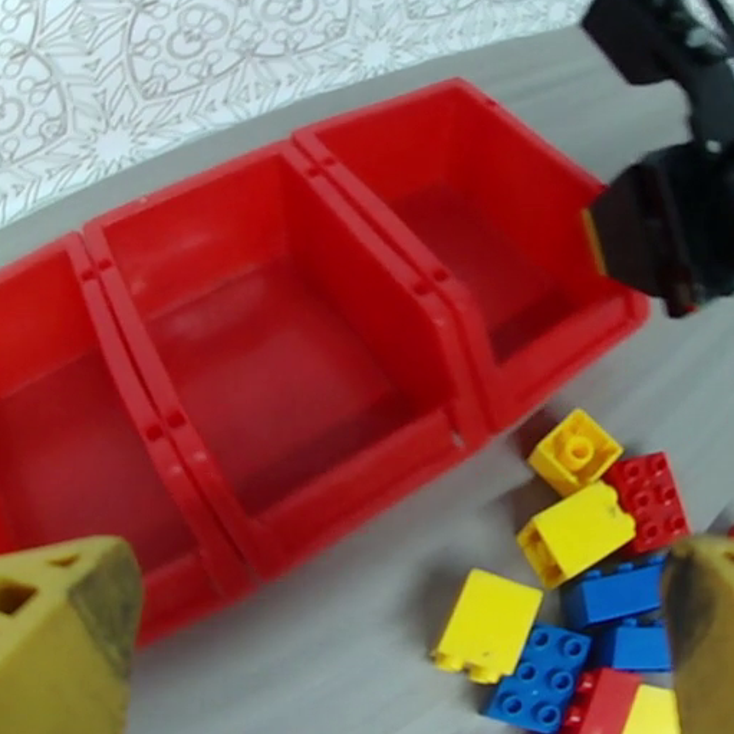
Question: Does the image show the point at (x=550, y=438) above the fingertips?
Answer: yes

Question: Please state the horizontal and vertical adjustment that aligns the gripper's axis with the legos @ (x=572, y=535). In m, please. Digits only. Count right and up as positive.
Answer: (0.077, -0.115)

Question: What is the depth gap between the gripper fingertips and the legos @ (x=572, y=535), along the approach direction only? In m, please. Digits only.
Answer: 0.101

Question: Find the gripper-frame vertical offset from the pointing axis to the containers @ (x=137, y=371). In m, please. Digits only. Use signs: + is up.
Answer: -0.046

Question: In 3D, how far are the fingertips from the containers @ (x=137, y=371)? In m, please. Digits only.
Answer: 0.168

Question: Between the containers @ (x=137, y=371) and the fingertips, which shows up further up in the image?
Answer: the containers @ (x=137, y=371)

